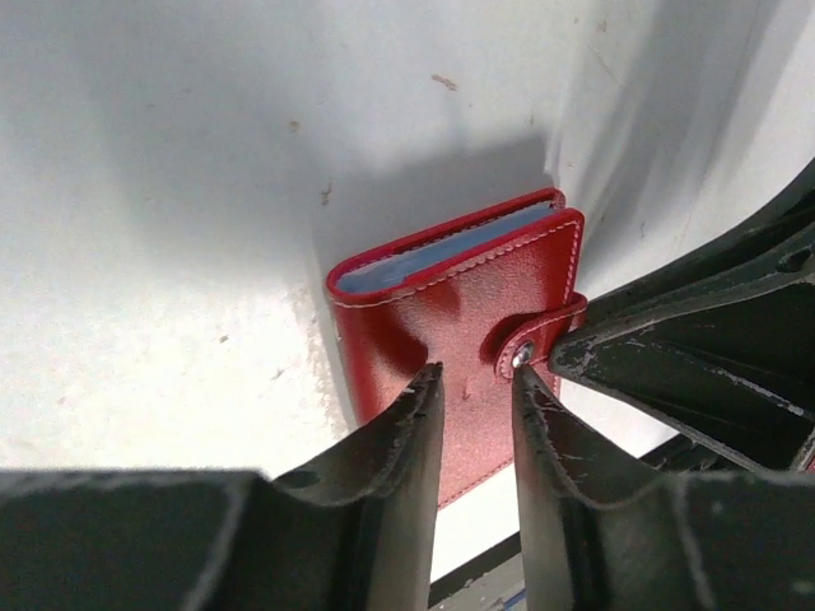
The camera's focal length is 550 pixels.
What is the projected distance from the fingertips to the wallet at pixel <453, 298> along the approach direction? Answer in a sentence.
The along-axis distance from the fingertips to the wallet at pixel <453, 298> works out to 0.6 inches.
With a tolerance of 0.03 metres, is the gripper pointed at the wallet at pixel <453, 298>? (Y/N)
Y
